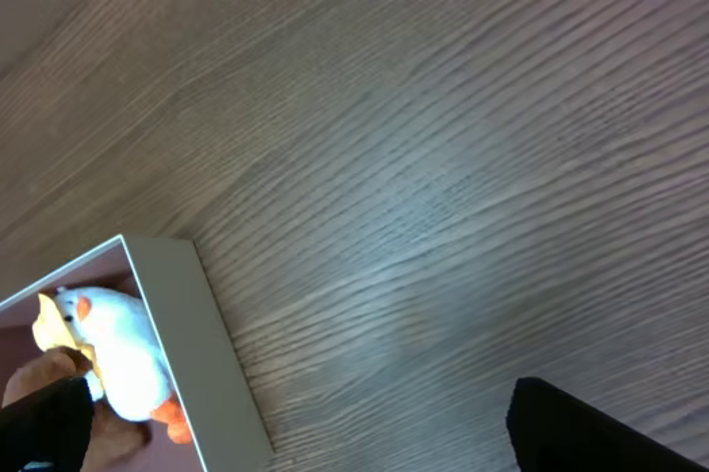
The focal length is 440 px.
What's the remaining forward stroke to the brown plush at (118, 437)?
18.7 cm
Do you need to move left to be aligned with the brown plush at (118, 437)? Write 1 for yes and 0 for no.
1
